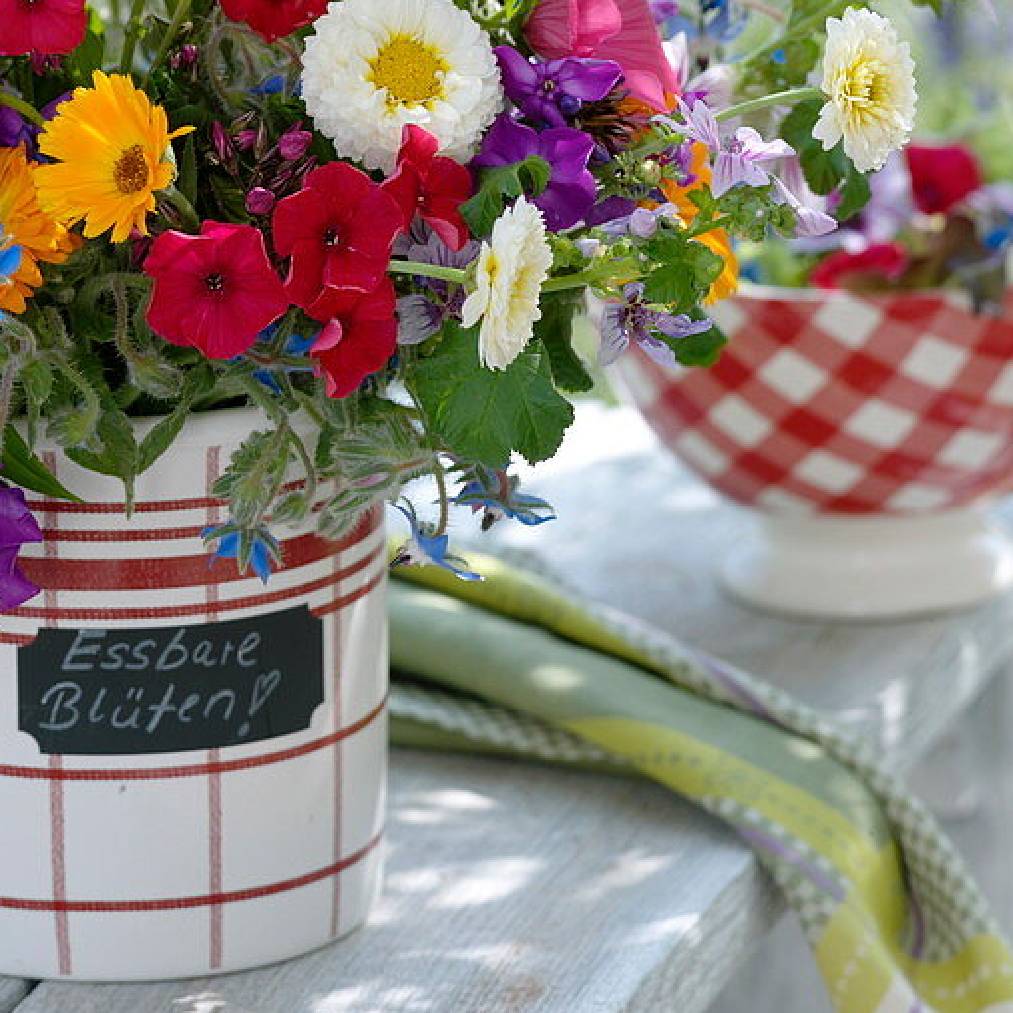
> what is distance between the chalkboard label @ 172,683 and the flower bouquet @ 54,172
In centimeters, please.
I get 15.4 cm.
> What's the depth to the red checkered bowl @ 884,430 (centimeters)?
About 114.1 cm.
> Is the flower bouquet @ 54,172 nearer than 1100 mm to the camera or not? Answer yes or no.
Yes
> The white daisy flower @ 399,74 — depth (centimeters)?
I'd estimate 83.8 cm.
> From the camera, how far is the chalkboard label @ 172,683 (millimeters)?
Around 908 mm.
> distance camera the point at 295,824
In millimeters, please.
That's 933 mm.
